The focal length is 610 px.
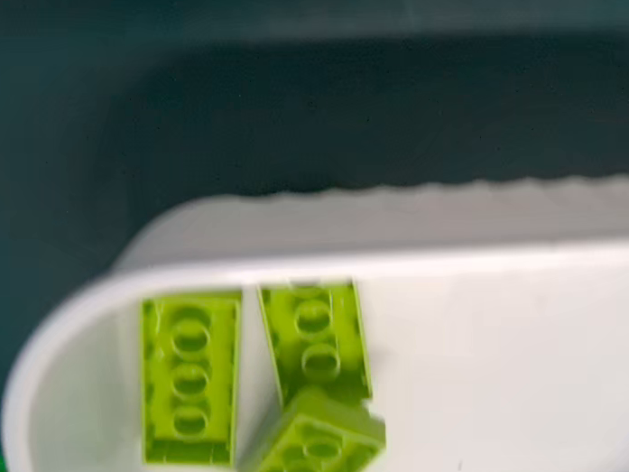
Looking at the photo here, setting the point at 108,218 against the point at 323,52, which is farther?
the point at 108,218

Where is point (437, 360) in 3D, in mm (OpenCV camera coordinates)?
(45, 41, 225)

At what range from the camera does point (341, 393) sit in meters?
0.212

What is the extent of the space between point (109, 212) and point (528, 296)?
144 millimetres

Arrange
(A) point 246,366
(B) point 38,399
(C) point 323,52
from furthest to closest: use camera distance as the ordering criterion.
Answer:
(A) point 246,366, (C) point 323,52, (B) point 38,399

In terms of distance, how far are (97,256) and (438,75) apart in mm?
124

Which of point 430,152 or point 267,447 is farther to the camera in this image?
point 267,447

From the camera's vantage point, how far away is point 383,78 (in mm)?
181

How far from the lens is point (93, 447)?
19.2 centimetres

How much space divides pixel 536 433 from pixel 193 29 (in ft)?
0.618

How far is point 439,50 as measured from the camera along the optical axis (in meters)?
0.177

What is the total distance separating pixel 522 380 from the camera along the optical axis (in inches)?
9.01

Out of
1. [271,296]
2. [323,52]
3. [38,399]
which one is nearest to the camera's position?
[38,399]

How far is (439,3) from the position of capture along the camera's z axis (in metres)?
0.171

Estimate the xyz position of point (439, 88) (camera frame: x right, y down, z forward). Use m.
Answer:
(0.039, -0.042, 0.182)

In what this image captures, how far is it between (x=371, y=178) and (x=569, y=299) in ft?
0.273

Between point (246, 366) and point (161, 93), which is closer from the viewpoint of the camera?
point (161, 93)

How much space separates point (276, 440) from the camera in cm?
20.9

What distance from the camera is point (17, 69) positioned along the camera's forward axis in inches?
7.02

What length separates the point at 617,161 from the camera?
0.634 feet

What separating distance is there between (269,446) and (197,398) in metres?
0.028

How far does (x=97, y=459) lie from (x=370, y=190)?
11.2 centimetres

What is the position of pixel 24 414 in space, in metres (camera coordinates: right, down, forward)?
(-0.067, 0.038, 0.151)
